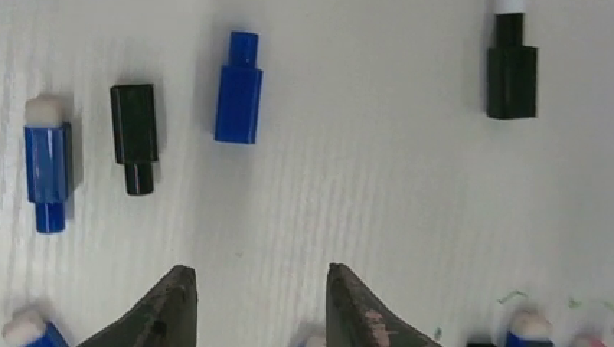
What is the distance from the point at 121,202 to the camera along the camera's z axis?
0.196 metres

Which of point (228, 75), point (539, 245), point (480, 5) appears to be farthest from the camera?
point (539, 245)

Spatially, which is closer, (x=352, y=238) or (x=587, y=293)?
(x=352, y=238)

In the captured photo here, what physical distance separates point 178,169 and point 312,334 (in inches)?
2.98

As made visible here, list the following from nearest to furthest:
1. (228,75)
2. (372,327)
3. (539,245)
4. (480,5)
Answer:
1. (372,327)
2. (228,75)
3. (480,5)
4. (539,245)

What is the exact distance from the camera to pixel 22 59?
0.596 feet

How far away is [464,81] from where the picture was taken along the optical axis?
211mm

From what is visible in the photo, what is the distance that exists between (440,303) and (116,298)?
0.375 feet

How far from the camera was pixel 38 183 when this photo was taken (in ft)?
0.585

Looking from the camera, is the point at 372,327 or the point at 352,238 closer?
the point at 372,327

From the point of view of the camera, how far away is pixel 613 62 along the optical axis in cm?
22.0

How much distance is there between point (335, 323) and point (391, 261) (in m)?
0.101

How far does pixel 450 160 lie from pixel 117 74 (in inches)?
4.45

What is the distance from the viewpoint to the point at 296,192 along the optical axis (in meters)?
0.207

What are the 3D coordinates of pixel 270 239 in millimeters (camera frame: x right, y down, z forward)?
(-13, 22, 209)

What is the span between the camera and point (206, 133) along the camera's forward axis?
0.197m

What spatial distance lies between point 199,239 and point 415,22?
0.099 meters

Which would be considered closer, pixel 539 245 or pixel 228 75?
pixel 228 75

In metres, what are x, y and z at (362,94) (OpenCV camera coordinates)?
(0.018, -0.026, 0.205)

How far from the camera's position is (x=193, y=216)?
7.95 inches

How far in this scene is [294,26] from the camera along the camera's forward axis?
19.6 centimetres

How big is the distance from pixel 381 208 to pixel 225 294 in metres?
0.061

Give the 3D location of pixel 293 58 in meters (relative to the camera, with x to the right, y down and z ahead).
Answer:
(-0.005, -0.036, 0.198)
